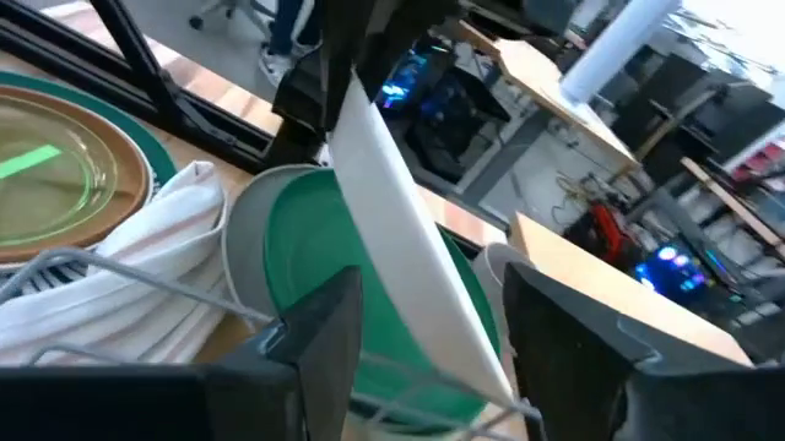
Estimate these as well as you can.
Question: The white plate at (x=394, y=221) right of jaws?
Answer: No.

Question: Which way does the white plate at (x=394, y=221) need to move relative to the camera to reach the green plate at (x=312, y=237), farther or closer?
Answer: Farther.

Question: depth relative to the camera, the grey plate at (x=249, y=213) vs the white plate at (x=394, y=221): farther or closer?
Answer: Farther.

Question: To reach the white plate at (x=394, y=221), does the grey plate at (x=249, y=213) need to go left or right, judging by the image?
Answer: Right.

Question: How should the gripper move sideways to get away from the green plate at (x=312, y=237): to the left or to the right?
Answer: Right.

